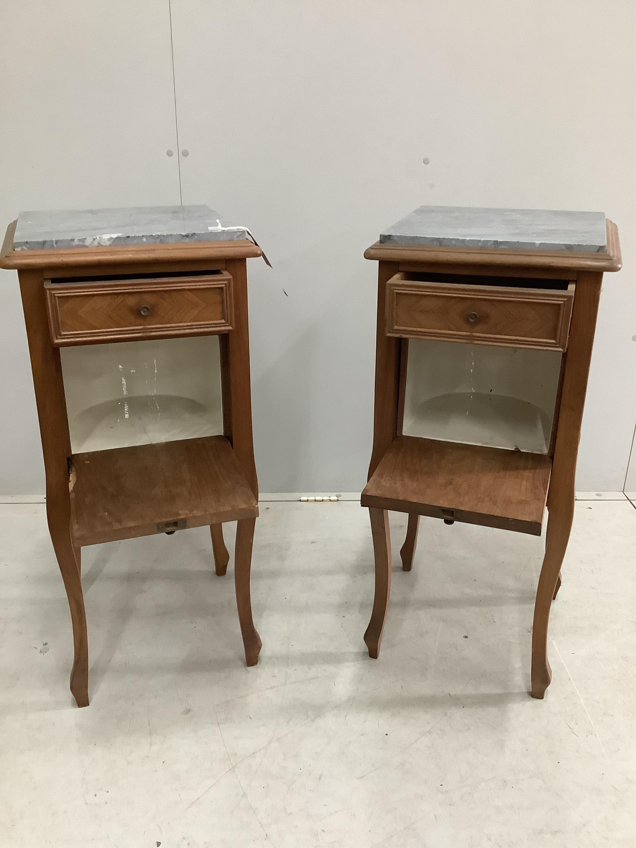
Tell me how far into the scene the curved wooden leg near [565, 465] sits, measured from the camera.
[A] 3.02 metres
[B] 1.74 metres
[B] 1.74 metres
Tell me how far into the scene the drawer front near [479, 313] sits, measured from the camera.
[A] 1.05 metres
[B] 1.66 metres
[B] 1.66 metres
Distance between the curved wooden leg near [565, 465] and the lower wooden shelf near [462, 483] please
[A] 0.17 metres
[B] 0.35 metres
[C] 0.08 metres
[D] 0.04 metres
[A] 0.17 metres
